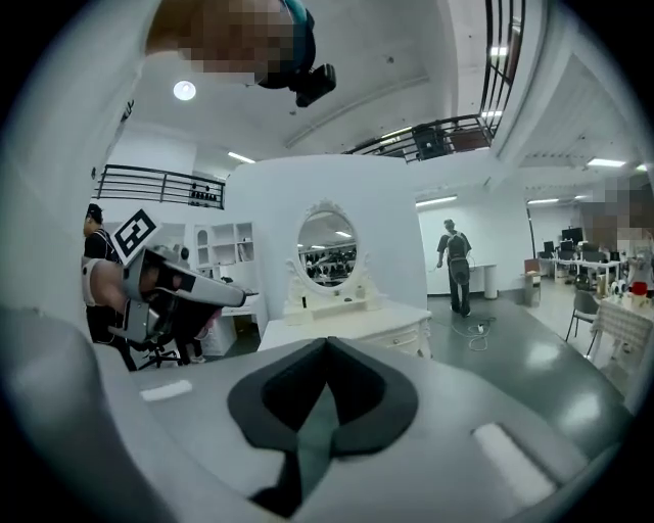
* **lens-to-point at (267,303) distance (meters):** 2.19
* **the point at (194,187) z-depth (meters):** 2.85
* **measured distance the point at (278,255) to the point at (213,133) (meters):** 4.35
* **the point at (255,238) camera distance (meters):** 2.20
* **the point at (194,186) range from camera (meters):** 2.83
